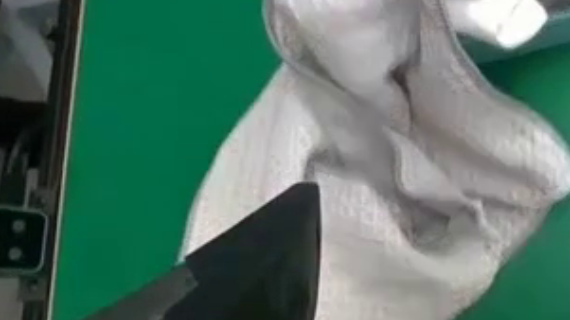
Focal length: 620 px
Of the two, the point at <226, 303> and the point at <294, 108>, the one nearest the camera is the point at <226, 303>.
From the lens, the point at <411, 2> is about 28.8 cm away.
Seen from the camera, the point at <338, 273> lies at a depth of 34.2 cm.
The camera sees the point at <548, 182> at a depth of 30.7 cm.
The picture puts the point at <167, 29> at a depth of 47.8 cm.
